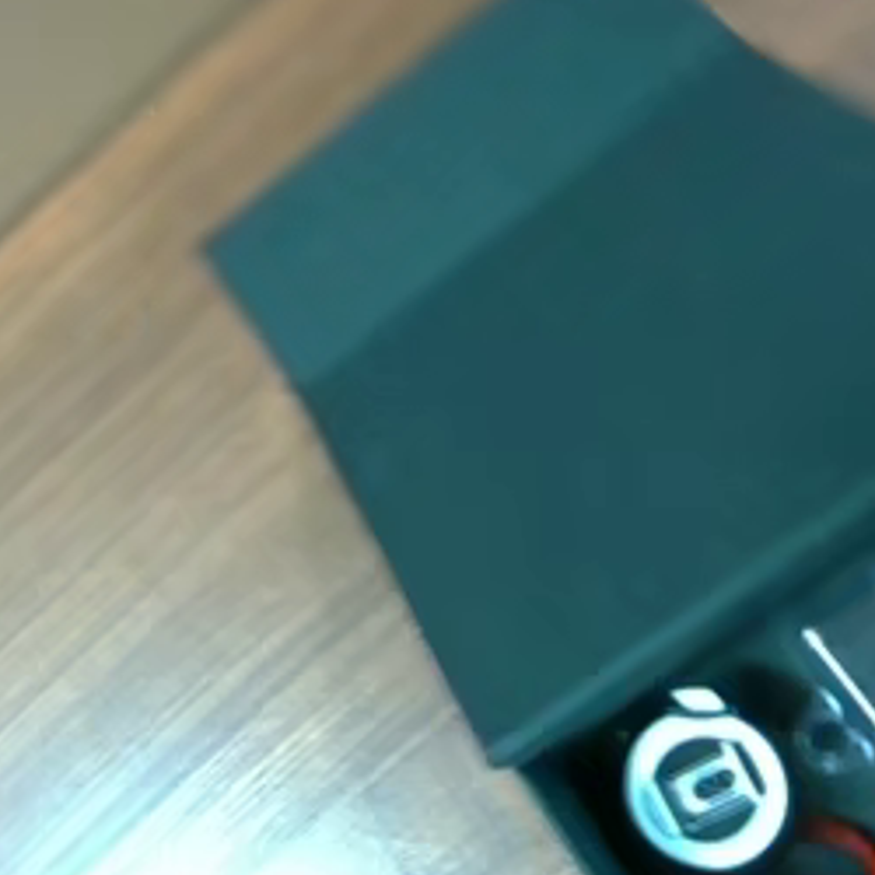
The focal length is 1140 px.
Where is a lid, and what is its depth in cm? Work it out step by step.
Pixel: (649, 313)
Endpoints: (355, 493), (874, 124)
Size in pixels = √((874 - 355)² + (493 - 124)²) = 637 px
Real size ≈ 19.6 cm
Distance = focal length · real size / size in pixels = 1140 · 19.6 / 637 = 35.1 cm
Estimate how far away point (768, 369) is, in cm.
31.8
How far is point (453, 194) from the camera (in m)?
0.420
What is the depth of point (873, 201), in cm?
32.6
